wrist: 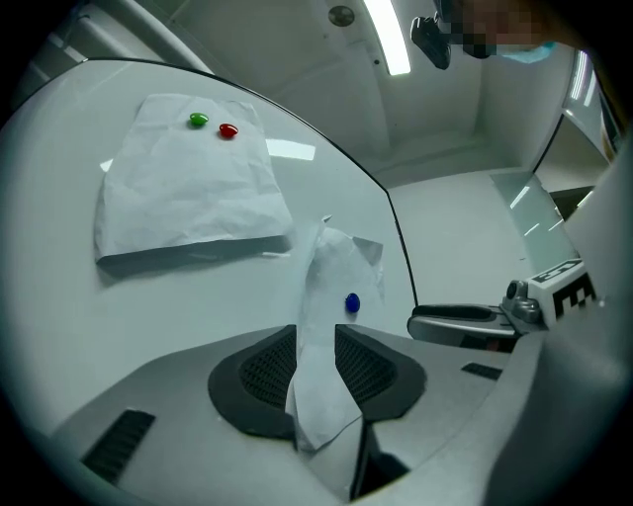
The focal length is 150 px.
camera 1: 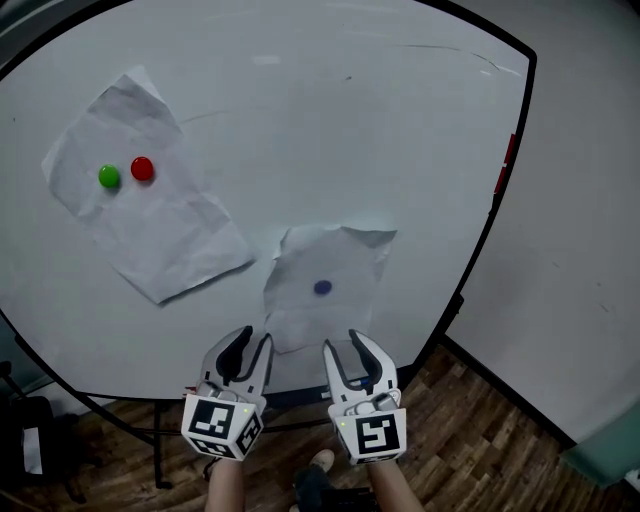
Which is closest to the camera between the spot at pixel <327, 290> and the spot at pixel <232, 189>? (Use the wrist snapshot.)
the spot at pixel <232, 189>
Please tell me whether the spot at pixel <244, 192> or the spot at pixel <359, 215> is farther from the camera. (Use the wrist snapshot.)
the spot at pixel <359, 215>
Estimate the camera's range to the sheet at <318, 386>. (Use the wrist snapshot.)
135 millimeters
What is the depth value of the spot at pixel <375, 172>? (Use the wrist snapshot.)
1862 millimeters
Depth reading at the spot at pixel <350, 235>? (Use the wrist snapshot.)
276 millimeters
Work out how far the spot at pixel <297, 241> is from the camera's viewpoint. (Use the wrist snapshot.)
190 millimeters
